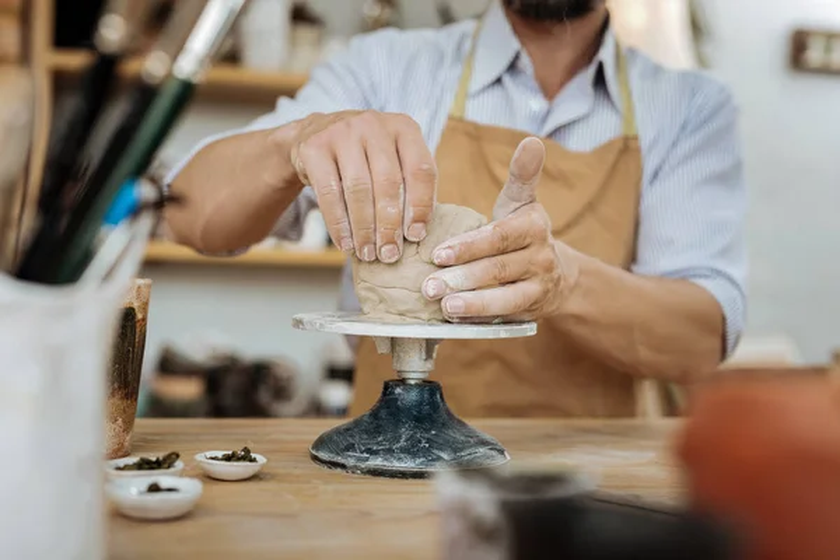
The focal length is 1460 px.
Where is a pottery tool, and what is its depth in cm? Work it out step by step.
Position in the image: (408, 403)
Endpoints: (394, 325), (419, 476)
Span in pixels = √((419 - 394)² + (476 - 325)²) = 153 px
Physical span ≈ 13.2 cm
Depth = focal length × physical span / span in pixels = 1460 × 13.2 / 153 = 126.0 cm
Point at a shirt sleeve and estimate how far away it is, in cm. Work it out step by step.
Position in the image: (700, 209)
Endpoints: (700, 88), (728, 354)
Span in pixels = √((728 - 700)² + (354 - 88)²) = 267 px
Physical span ≈ 32.4 cm
Depth = focal length × physical span / span in pixels = 1460 × 32.4 / 267 = 177.2 cm
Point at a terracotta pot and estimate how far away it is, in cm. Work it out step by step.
Position in the image: (126, 371)
Endpoints: (114, 458), (139, 279)
Span in pixels = √((139 - 114)² + (458 - 279)²) = 181 px
Physical span ≈ 15.2 cm
Depth = focal length × physical span / span in pixels = 1460 × 15.2 / 181 = 122.6 cm
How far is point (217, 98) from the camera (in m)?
2.612
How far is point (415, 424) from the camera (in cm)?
125.4
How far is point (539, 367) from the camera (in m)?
1.677
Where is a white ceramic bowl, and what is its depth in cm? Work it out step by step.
Position in the image: (154, 501)
Endpoints: (108, 497), (200, 496)
Span in pixels = √((200 - 108)² + (497 - 496)²) = 92 px
Physical span ≈ 6.7 cm
Depth = focal length × physical span / span in pixels = 1460 × 6.7 / 92 = 106.3 cm
